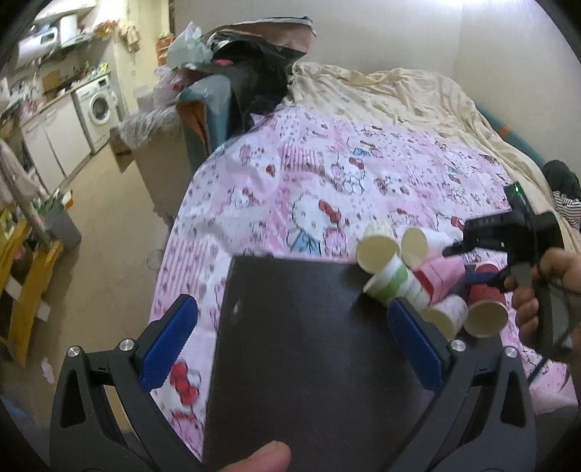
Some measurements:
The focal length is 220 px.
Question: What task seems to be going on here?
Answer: A hand-held gripper is being used to handle the paper cups grouped at the side of a dark board.

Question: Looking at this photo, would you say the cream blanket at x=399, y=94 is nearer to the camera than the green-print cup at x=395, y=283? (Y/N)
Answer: N

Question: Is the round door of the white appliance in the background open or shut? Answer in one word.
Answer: Shut

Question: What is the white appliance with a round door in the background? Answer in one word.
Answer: Washer

